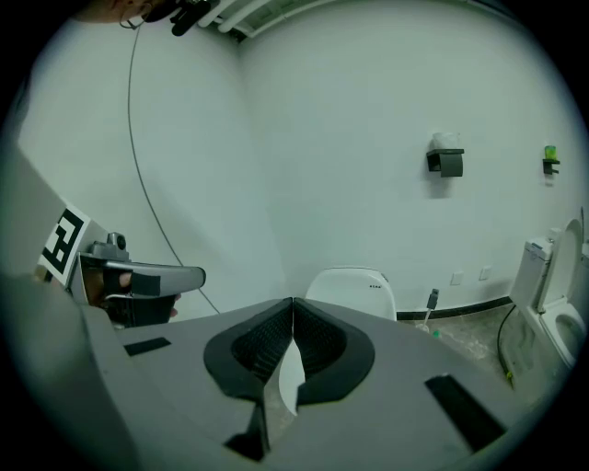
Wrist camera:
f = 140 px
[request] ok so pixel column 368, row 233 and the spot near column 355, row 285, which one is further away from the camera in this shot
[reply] pixel column 368, row 233
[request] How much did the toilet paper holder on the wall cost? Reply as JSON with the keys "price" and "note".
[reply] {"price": null, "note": "The photo can't show what the holder cost, so I can't tell."}
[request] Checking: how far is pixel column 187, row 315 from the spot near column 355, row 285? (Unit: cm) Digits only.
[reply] 72.2
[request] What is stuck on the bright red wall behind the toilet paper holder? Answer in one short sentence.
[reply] The wall behind the holder is white or pale, not bright red.
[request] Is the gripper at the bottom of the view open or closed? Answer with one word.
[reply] Closed
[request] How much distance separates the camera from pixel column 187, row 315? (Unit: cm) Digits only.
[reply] 43.4
